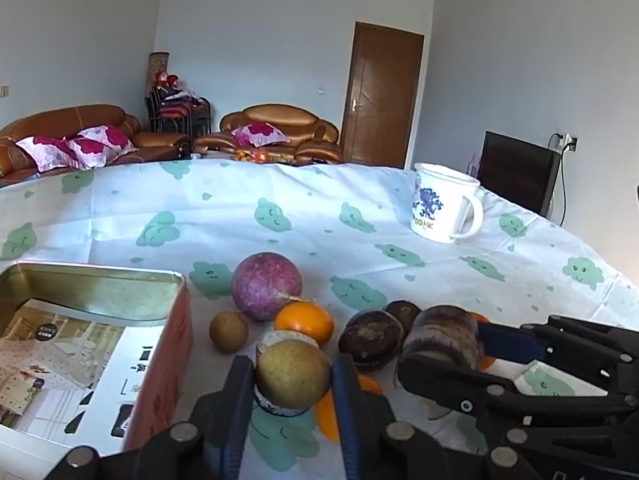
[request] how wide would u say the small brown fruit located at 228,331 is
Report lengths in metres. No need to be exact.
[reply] approx. 0.03 metres
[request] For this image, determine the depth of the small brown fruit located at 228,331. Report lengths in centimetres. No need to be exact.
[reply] approx. 22 centimetres
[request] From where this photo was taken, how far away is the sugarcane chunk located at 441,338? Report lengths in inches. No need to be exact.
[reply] approx. 6 inches
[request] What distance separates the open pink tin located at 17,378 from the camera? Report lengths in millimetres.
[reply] approx. 166 millimetres
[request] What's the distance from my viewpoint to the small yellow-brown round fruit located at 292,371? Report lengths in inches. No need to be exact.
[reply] approx. 4 inches
